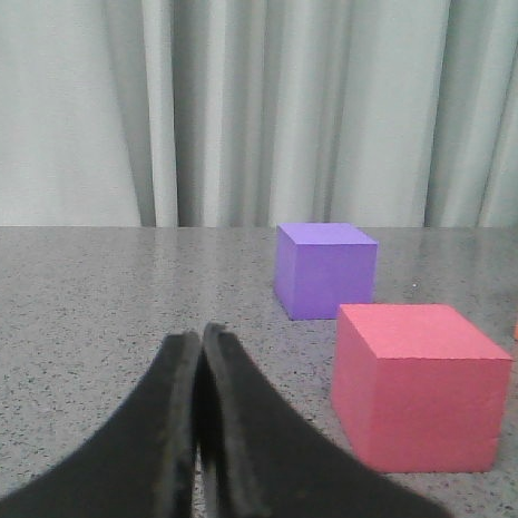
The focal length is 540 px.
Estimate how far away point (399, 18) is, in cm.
62.0
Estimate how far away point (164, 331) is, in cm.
38.8
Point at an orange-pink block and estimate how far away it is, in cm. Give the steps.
Pixel: (419, 381)
Endpoints: (332, 388), (506, 388)
Size in pixels = 506 − 332 = 174 px
Physical size ≈ 8.4 cm
Depth = focal length × physical size ÷ size in pixels = 540 × 8.4 ÷ 174 = 26.1 cm
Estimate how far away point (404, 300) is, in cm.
45.2
